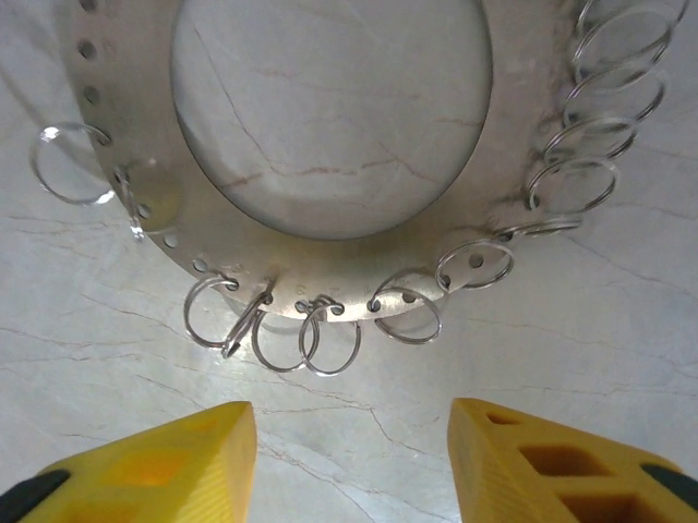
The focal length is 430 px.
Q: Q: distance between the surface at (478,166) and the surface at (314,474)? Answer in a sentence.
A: The surface at (478,166) and the surface at (314,474) sit about 5.0 in from each other.
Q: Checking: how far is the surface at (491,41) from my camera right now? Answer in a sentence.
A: The depth of the surface at (491,41) is 4.4 in.
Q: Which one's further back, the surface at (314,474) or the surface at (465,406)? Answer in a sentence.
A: Between the surface at (314,474) and the surface at (465,406), the object deeper in the scene is the surface at (314,474).
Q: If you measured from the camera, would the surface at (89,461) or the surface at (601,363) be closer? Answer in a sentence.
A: Comparing how far the surface at (89,461) and the surface at (601,363) are from the camera, the nearer is the surface at (89,461).
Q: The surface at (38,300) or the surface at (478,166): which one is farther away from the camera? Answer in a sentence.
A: Of the surface at (38,300) and the surface at (478,166), the one with the larger depth is the surface at (38,300).
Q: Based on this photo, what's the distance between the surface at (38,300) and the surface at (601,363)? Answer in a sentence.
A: Measured point to point, the surface at (38,300) and the surface at (601,363) are 7.5 in apart.
